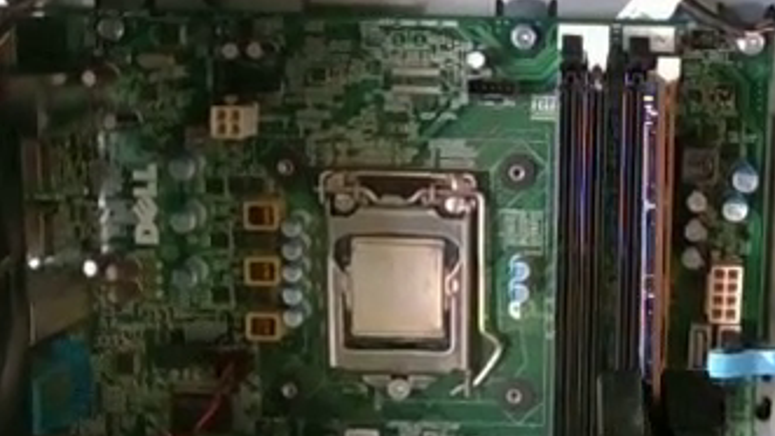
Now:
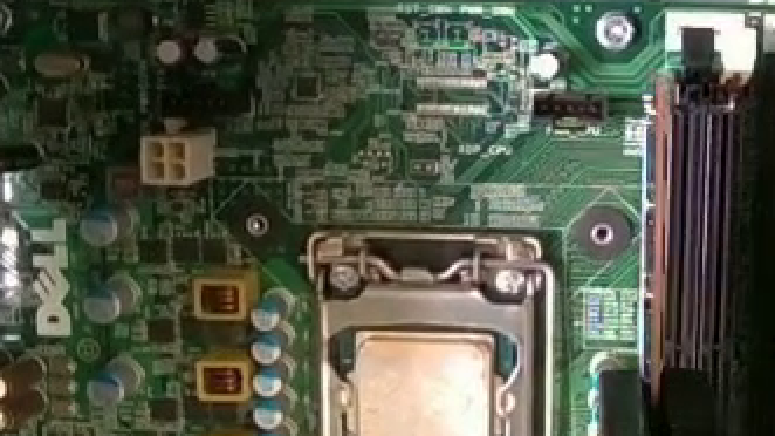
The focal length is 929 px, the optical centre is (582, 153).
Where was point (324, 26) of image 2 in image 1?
[331, 34]
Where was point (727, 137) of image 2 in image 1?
[596, 107]
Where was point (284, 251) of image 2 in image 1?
[304, 185]
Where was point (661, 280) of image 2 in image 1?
[557, 205]
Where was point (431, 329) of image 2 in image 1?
[402, 236]
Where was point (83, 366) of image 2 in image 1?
[167, 264]
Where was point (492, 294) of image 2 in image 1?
[443, 212]
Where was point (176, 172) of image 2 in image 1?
[234, 130]
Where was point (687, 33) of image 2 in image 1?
[565, 39]
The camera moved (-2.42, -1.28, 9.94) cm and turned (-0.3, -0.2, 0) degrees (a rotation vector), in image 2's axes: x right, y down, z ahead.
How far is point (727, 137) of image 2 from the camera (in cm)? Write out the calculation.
Same point in image 1: (596, 107)
Lens distortion: small
Without the rotation = (596, 107) rotated by (0.3, 0.2, 0) degrees = (599, 102)
Shift in x = 599 - 727 = -128 px
Pixels from centre = 599 - 582 = 17 px
Depth = (focal length × move right - pixels from centre × move ahead) / shift = (929 × (-2.42) - 17 × 9.94) / (-128) = (-2248.18 - 168.98) / (-128) = -2417.16 / (-128) = 18.9 cm
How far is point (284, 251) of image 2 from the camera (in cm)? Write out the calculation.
Same point in image 1: (304, 185)
Lens distortion: small
Without the rotation = (304, 185) rotated by (0.3, 0.2, 0) degrees = (308, 180)
Shift in y = 180 - 251 = -71 px
Pixels from centre = 180 - 153 = 27 px
Depth = (focal length × move down - pixels from centre × move ahead) / shift = (929 × (-1.28) - 27 × 9.94) / (-71) = (-1189.12 - 268.38) / (-71) = -1457.5 / (-71) = 20.5 cm
